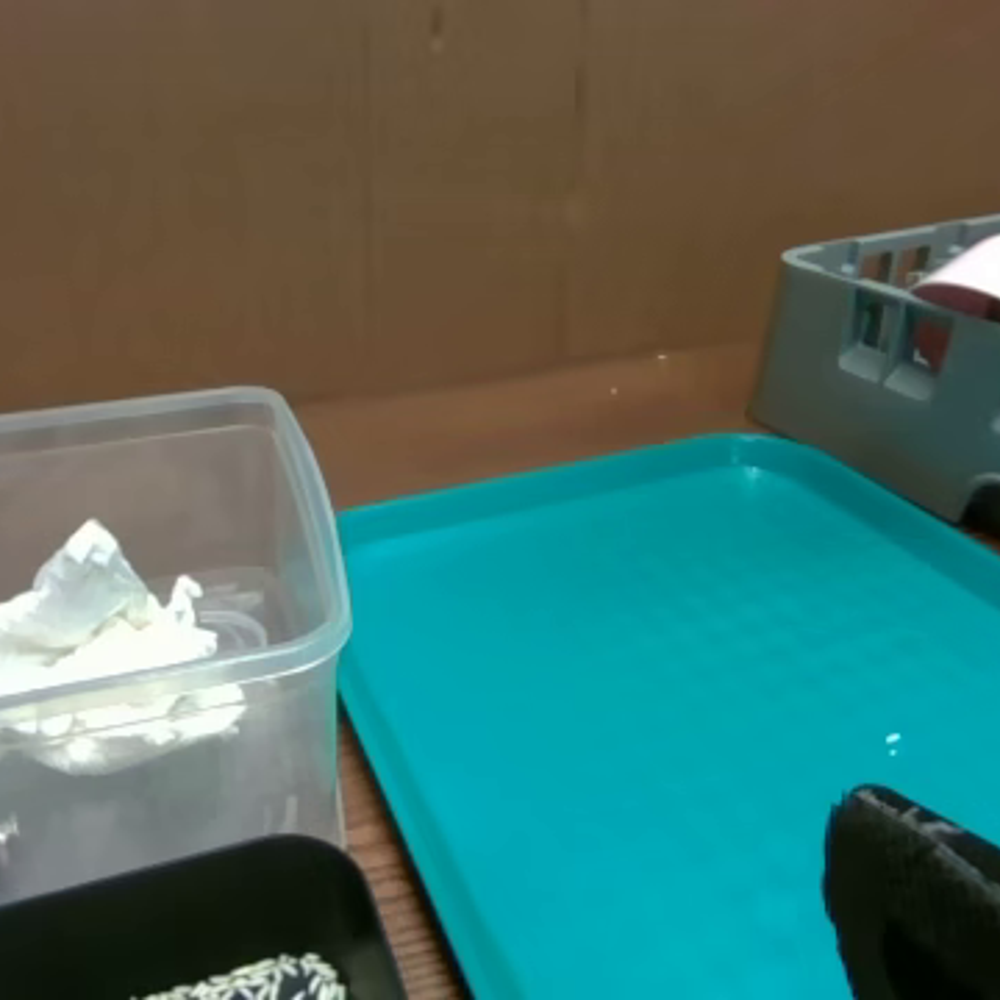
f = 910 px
> how far in front of the tool tip is the teal tray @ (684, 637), along the approach
I need it in inches. Just the number.
9.8
> How much do the fingers need to go left or right to get in line with the teal tray? I need it in inches.
4.7 right
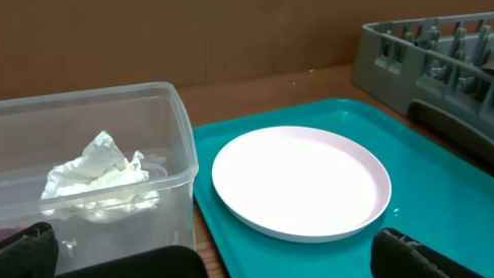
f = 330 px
> how far in front of the tool tip is the teal tray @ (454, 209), along the approach
I need it in inches. Just the number.
7.3
> How much do the fingers need to go left or right to get in line with the teal tray? I need it in inches.
9.4 right
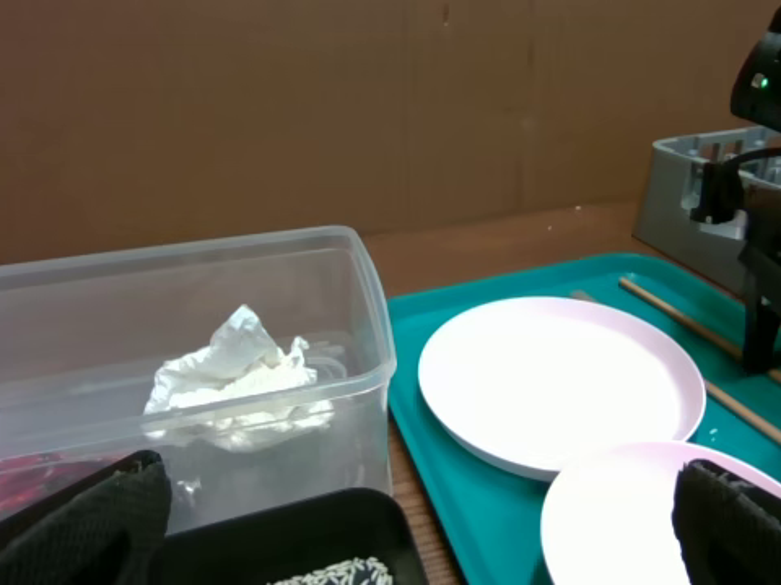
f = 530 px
> how far in front of the tool tip is the larger plate @ (558, 381), along the approach
I need it in inches. Just the number.
9.3
> How much do the fingers need to go left or right to get in line with the larger plate @ (558, 381)? I need it in inches.
3.7 right
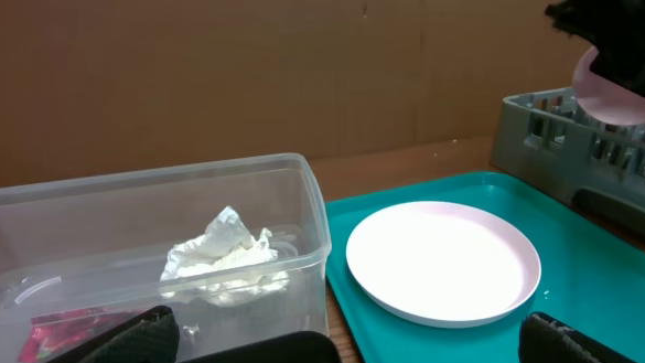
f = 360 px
> how far in front of the tool tip is the teal tray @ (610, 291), along the approach
I need it in inches. Just the number.
7.3
> How much do the fingers need to go left or right to get in line with the teal tray? I need it in inches.
9.4 right
